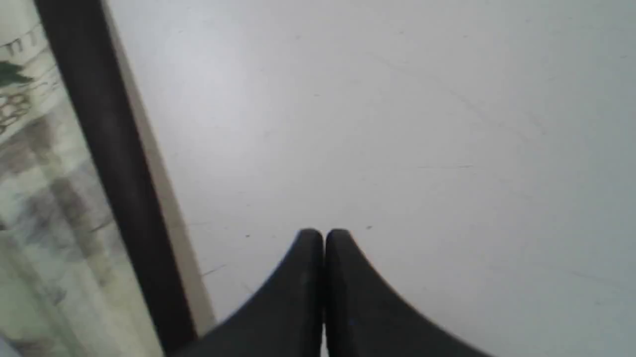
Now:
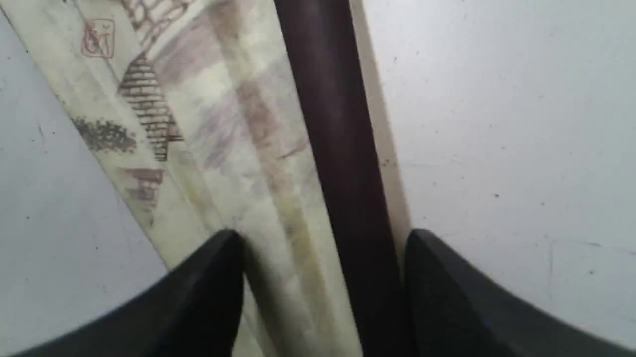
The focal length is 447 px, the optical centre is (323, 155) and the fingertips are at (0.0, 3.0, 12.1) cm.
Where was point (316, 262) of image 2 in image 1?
[125, 304]
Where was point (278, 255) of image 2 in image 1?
[94, 301]
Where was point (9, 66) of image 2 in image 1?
out of view
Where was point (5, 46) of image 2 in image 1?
out of view
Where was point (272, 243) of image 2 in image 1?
[88, 294]
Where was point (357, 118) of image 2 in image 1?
[148, 197]
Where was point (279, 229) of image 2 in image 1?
[93, 283]
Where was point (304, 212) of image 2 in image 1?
[114, 268]
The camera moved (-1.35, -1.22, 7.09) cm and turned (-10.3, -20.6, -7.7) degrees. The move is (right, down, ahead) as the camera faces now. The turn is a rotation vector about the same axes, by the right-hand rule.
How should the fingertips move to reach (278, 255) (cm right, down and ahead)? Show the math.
Match in image 1: (94, 301)
Lens distortion: small
With the camera's turn undone = (94, 301) rotated by (10.3, 20.6, 7.7) degrees = (266, 188)
Disparity in y = 188 - 255 = -67 px
Pixels from centre = 188 - 155 = 33 px
Depth = (focal length * move down - pixels from centre * move ahead) / disparity = (447 * (-1.22) - 33 * 7.09) / (-67) = (-545.34 - 233.97) / (-67) = -779.31 / (-67) = 11.6 cm
Right of the camera = (x - centre x) * depth / focal length = (278 - 323) * 11.6 / 447 = -1.2 cm
Down from the camera = (y - centre y) * depth / focal length = (255 - 155) * 11.6 / 447 = 2.6 cm
Offset = (right, down, depth) - fingertips = (-1.2, 2.6, 11.6) - (0.0, 3.0, 12.1) = (-1.2, -0.4, -0.5) cm
If I closed now, would that point be between the fingertips? yes
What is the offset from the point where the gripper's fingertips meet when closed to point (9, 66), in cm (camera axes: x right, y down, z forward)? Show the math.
Match in image 1: out of view, so can't triangulate
Estimated depth ≈ 18.8 cm
Right of the camera = (x - centre x) * depth / focal length = (9 - 323) * 18.8 / 447 = -13.2 cm
Down from the camera = (y - centre y) * depth / focal length = (66 - 155) * 18.8 / 447 = -3.7 cm
Offset = (right, down, depth) - fingertips = (-13.2, -3.7, 18.8) - (0.0, 3.0, 12.1) = (-13.2, -6.7, 6.7) cm
If I closed now, would that point be between the fingertips? no
